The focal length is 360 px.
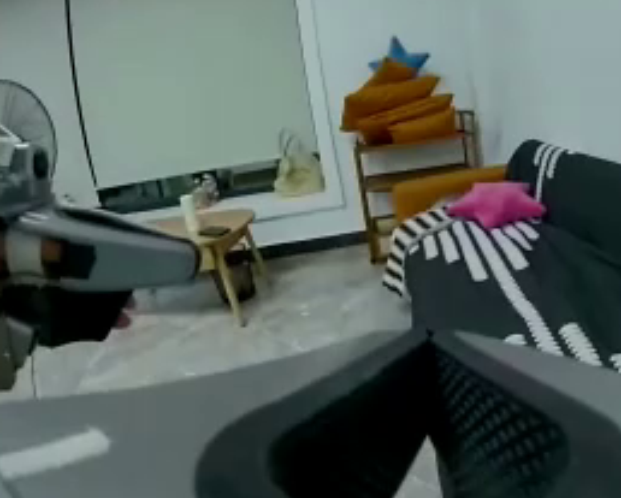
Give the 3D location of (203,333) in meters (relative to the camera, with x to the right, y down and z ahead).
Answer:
(-0.505, 0.397, 1.806)

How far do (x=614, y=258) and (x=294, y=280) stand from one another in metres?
1.603

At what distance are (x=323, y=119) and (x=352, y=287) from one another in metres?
0.947

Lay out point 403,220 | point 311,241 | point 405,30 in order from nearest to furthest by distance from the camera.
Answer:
point 403,220 → point 405,30 → point 311,241

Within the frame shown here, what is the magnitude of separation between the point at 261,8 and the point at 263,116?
65.5 cm

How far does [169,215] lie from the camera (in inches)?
97.57

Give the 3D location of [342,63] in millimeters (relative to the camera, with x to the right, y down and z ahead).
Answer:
(136, -1015, 1843)

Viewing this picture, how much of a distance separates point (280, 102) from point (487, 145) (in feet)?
4.140

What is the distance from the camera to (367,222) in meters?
1.995

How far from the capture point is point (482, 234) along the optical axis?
3.840ft

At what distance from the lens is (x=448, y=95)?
158.0cm

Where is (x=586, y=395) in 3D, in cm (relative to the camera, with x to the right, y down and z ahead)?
(5.6, 3.6, 6.4)

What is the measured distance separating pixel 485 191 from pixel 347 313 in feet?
2.677

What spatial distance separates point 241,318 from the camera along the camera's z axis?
5.873ft

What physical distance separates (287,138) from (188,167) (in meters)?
0.691

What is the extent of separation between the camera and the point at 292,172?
221.5 cm

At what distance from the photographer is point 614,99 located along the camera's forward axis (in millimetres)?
702

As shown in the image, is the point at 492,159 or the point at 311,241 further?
the point at 311,241

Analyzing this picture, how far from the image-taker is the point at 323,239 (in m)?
2.302

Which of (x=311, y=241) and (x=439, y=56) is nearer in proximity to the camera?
(x=439, y=56)

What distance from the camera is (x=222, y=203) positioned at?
8.100 ft

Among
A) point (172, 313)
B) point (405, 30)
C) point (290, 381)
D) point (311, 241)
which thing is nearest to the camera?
point (290, 381)

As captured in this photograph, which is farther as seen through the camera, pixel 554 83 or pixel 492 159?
pixel 492 159
